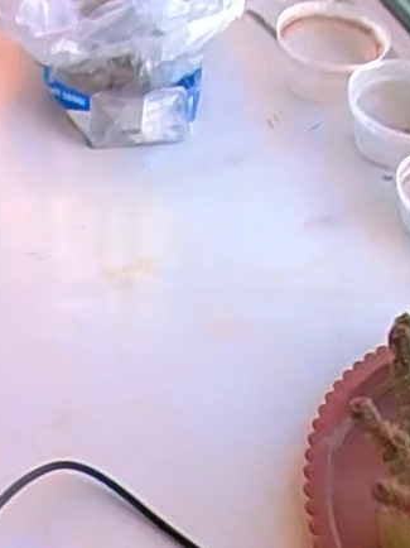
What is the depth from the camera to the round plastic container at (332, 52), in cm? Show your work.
Opposite edges: (277, 40), (390, 40)
Actual span across the view ≈ 10.1 cm
Span in the image = 390 − 277 = 113 px
Focal length ≈ 810 px
Depth = focal length × actual span ÷ span in the image = 810 × 10.1 ÷ 113 = 72.4 cm
